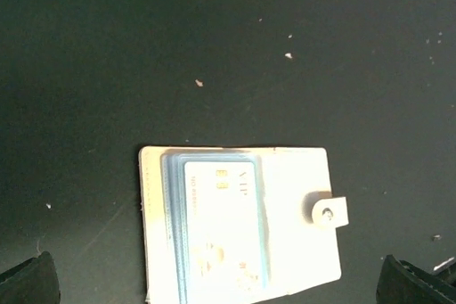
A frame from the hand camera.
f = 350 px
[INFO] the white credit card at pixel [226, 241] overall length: 3.2 inches.
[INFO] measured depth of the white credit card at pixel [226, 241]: 8.5 inches.
